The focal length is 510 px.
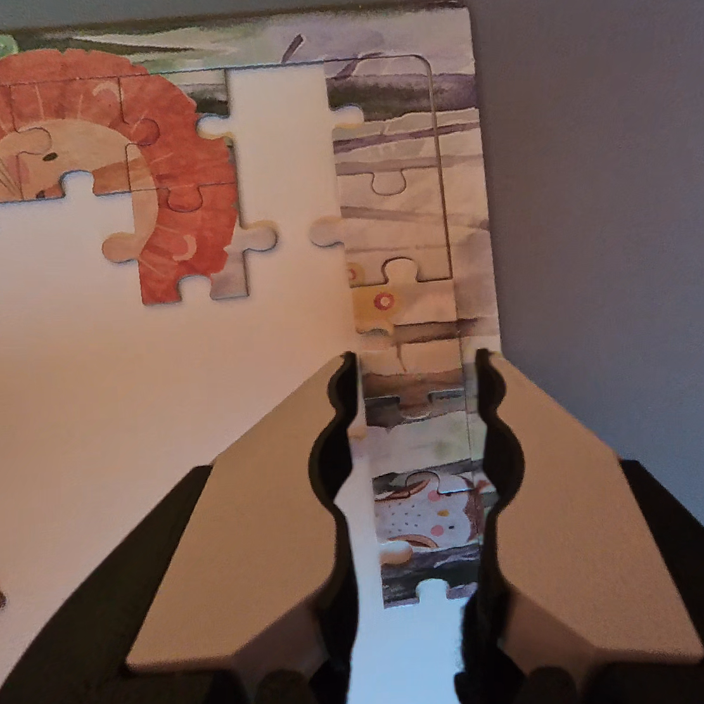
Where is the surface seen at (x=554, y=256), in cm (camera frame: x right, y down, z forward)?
(6.4, -2.9, 15.7)

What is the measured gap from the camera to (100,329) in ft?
0.56

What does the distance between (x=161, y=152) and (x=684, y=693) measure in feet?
0.60

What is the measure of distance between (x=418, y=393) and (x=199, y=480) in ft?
0.27

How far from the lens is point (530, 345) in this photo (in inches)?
6.12

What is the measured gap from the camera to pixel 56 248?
0.568ft

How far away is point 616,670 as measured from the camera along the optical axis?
54 millimetres

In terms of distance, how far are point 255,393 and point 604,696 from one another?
127 mm

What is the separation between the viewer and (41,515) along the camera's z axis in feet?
0.55

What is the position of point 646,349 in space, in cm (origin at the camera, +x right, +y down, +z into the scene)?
(9.4, 0.0, 15.1)

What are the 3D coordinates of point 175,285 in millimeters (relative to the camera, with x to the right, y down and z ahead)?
(-52, -18, 168)

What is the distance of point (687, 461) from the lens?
0.15 m

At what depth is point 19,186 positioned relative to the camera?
0.17 m

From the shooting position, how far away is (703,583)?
62 mm

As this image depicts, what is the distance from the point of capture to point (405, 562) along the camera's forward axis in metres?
0.15
